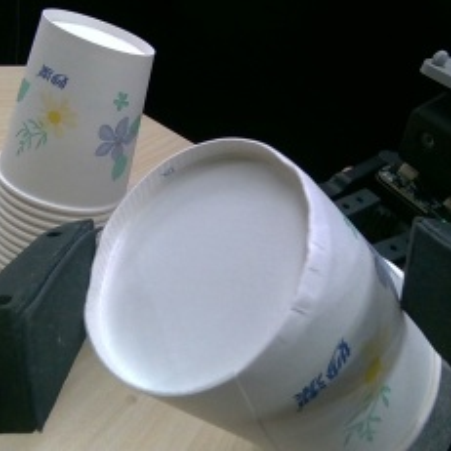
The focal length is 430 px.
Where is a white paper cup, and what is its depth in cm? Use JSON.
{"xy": [69, 147], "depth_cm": 19.7}
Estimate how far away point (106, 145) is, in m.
0.203
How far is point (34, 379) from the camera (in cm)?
6.8
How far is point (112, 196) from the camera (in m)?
0.223
